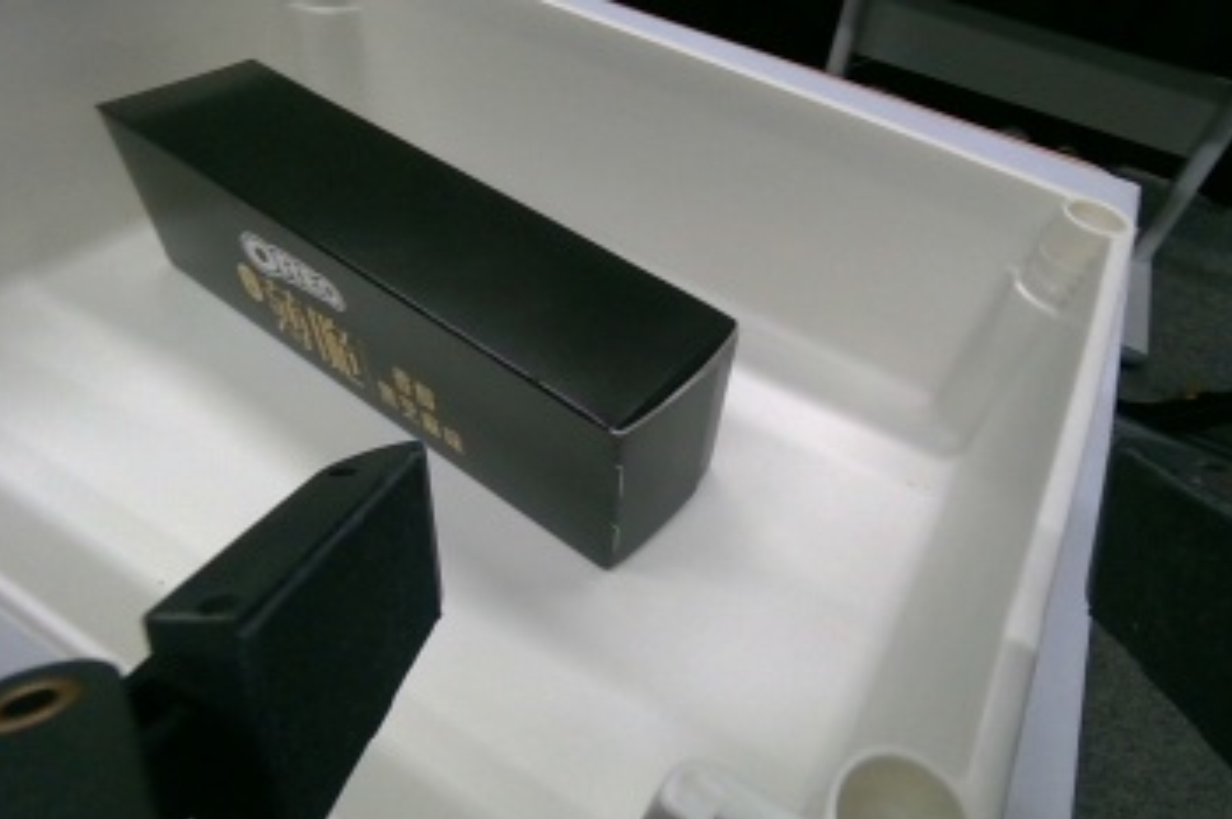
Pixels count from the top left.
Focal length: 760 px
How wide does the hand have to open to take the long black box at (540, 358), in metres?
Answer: Roughly 0.068 metres.
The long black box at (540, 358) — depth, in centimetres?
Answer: Roughly 16.6 centimetres.
